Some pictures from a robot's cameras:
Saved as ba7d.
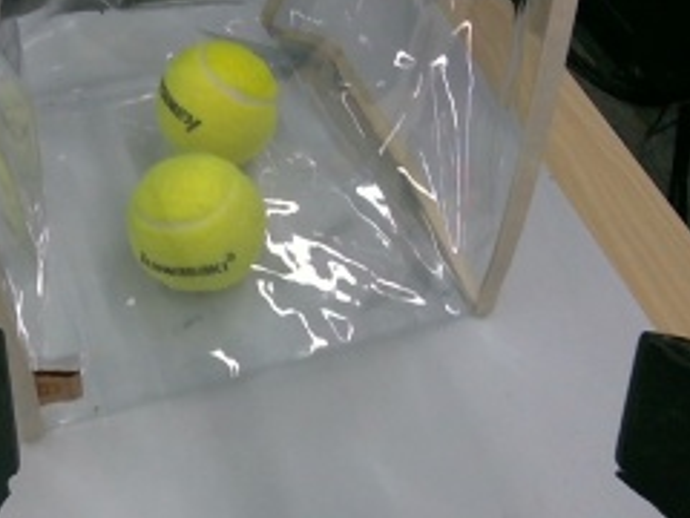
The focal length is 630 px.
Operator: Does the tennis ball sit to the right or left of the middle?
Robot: left
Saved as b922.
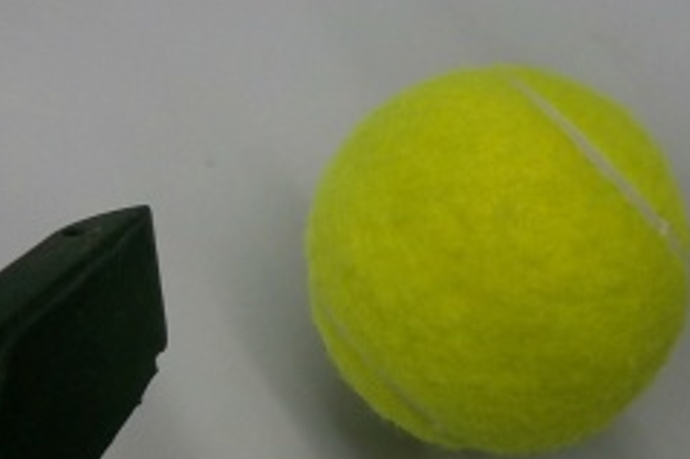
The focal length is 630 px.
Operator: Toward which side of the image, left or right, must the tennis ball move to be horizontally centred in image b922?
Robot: left
